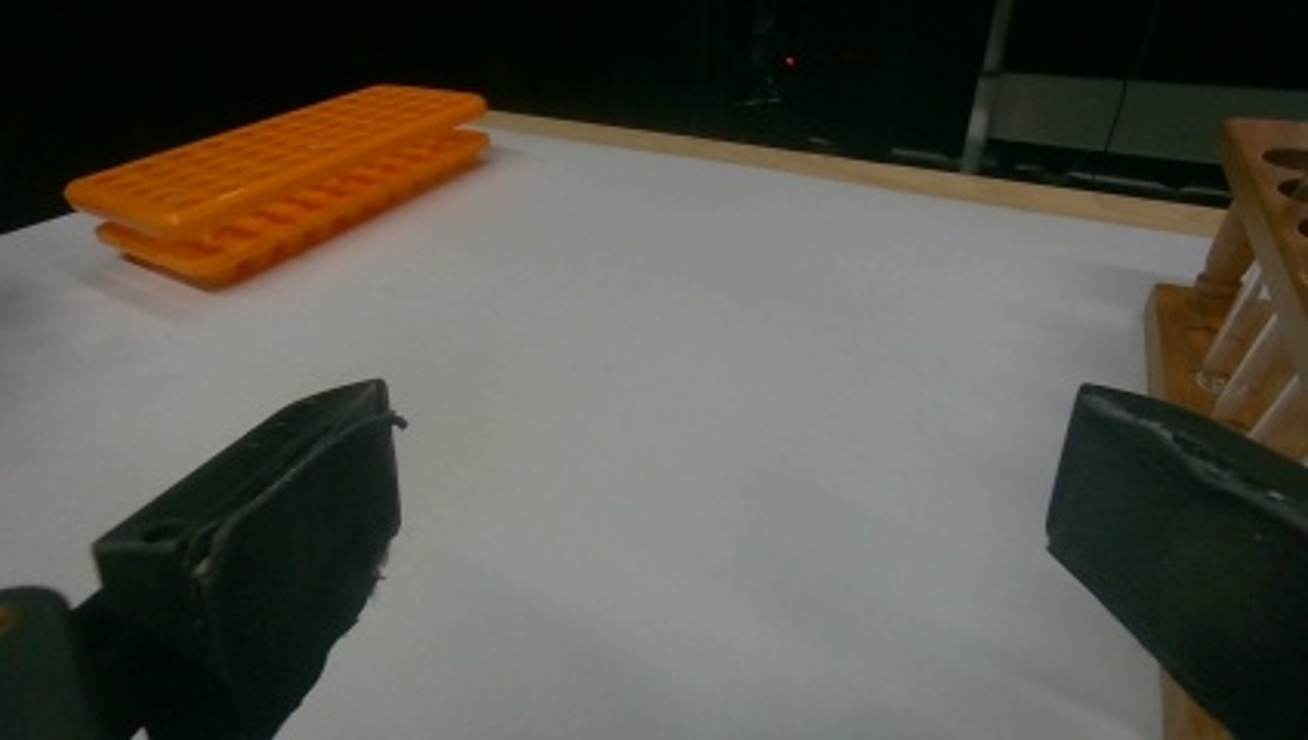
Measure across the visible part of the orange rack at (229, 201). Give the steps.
Actual span: about 23.6 cm
Edges: (113, 243), (469, 131)
Apparent span = sqrt((469 - 113)^2 + (243 - 131)^2) = 373 px
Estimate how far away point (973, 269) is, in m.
0.340
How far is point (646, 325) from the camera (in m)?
0.319
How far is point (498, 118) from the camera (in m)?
0.681
